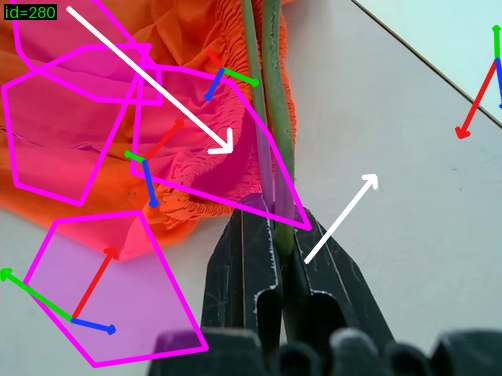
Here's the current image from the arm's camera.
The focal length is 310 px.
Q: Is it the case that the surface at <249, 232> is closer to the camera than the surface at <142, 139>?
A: yes
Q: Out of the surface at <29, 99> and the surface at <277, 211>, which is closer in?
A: the surface at <277, 211>
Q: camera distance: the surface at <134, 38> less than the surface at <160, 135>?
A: no
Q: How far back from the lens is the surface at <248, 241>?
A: roughly 0.066 m
